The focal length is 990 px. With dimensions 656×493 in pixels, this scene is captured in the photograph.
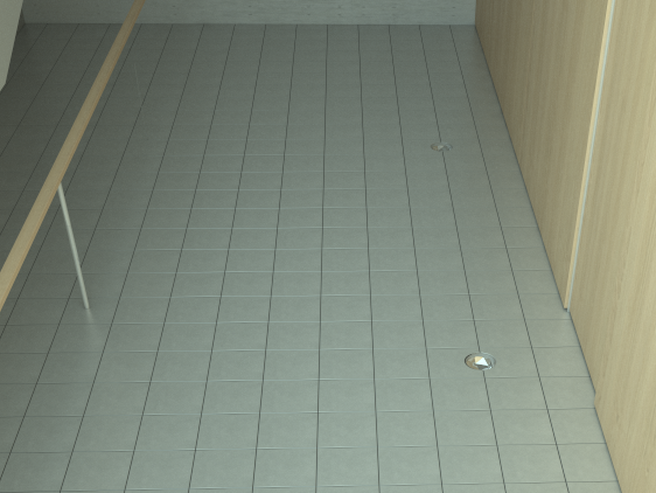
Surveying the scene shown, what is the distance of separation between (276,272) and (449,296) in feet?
3.91

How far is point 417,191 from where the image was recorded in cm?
813

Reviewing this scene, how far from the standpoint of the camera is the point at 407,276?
22.7 ft

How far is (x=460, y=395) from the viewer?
5.68m

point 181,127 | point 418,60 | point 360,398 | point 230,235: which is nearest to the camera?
point 360,398

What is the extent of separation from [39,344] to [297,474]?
2050 millimetres

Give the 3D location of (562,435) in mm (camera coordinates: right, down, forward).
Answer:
(1266, 971, 5317)

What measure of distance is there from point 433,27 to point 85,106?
543 centimetres

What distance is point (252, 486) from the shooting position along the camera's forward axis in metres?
5.00

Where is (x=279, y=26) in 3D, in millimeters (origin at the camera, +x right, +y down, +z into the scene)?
(-476, -2164, 11762)

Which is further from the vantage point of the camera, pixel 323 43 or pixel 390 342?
pixel 323 43

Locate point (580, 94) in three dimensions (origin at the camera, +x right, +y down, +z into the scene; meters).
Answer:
(1.48, -0.85, 6.28)

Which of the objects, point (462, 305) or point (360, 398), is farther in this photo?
point (462, 305)

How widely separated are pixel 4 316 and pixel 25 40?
5444 millimetres

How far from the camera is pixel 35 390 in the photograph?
5826 mm

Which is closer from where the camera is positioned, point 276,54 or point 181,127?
point 181,127

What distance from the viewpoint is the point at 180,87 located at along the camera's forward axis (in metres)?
10.2

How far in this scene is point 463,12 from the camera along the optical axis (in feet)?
38.5

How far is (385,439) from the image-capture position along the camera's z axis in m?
5.32

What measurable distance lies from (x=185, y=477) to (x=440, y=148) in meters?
4.54

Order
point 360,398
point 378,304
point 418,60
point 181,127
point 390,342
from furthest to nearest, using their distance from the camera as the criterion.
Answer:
point 418,60
point 181,127
point 378,304
point 390,342
point 360,398

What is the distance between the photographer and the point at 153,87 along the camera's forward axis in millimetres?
10182

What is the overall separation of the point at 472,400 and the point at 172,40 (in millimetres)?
6785
